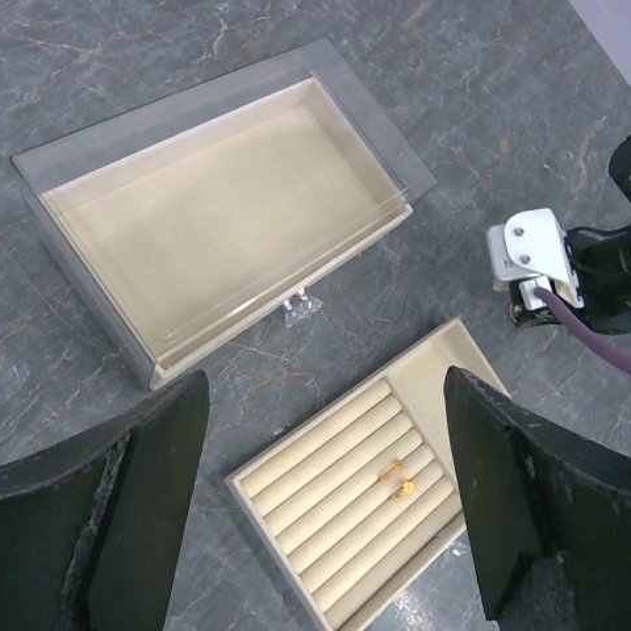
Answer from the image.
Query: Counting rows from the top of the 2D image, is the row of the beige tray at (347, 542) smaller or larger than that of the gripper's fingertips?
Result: larger
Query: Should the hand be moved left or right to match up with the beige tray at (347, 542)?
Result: right
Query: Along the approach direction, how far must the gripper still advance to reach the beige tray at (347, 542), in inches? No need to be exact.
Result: 1 inch
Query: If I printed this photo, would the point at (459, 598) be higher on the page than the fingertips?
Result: no
